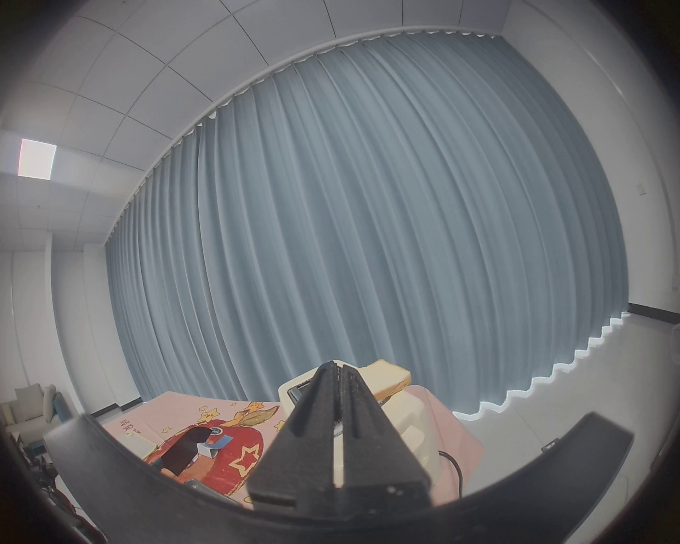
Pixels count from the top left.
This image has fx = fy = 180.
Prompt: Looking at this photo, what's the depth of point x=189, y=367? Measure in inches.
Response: Looks like 47.9 inches.

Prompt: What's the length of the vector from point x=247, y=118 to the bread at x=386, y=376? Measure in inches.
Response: It's about 67.1 inches.

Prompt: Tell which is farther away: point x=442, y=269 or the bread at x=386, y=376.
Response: I'd go with point x=442, y=269.

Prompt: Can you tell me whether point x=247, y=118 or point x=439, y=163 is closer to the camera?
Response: Point x=439, y=163 is nearer.

